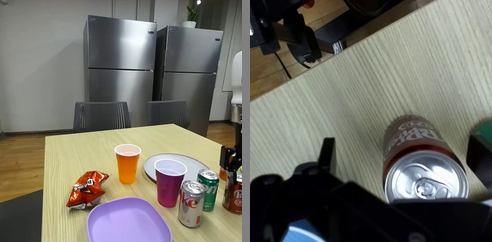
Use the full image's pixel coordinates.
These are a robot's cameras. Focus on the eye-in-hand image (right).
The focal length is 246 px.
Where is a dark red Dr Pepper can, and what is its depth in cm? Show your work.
Position in the image: (414, 141)
Edges: (383, 159), (456, 155)
Size in the image = √((456 − 383)² + (159 − 155)²) = 73 px
Real size ≈ 4.9 cm
Depth = focal length × real size ÷ size in the image = 246 × 4.9 ÷ 73 = 16.5 cm
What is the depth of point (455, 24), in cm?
23.7
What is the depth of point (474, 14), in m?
0.233
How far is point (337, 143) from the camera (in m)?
0.278
